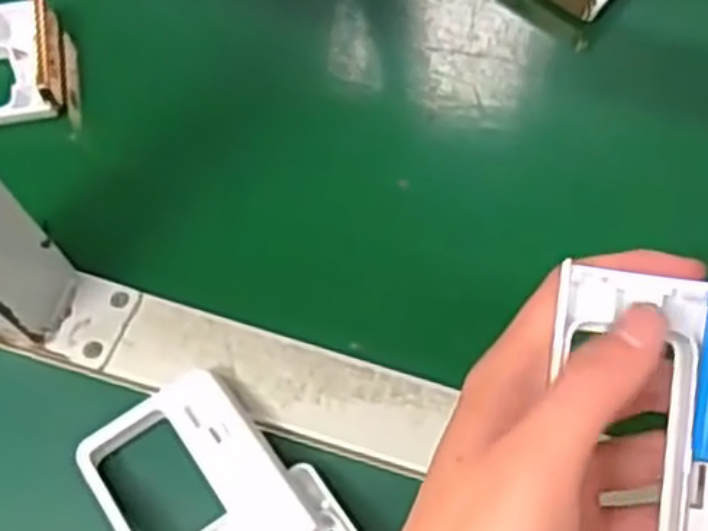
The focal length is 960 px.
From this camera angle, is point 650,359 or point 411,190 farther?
point 411,190

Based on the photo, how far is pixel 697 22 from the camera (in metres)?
0.51

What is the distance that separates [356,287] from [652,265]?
0.19 meters

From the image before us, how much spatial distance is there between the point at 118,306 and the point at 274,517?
0.13 metres

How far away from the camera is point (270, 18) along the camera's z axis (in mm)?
530

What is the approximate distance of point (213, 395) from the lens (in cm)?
41.8

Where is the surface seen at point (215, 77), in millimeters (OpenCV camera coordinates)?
(-69, -97, 513)

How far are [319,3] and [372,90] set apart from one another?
0.06 meters

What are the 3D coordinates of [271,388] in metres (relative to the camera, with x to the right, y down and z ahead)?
(-0.034, 0.054, 0.433)

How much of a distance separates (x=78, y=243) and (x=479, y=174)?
190 millimetres

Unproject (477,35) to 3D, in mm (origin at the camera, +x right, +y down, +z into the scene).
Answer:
(67, -123, 511)

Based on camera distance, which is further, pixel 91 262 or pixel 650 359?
pixel 91 262

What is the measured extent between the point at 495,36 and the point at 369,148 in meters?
0.10

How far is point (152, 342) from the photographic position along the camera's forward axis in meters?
0.45

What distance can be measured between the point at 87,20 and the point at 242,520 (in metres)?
0.29

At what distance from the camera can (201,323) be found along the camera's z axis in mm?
448

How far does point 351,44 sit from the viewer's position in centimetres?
51.3

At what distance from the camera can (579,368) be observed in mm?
236

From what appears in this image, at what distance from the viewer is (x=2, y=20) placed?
529 millimetres

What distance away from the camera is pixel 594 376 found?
23.5 centimetres
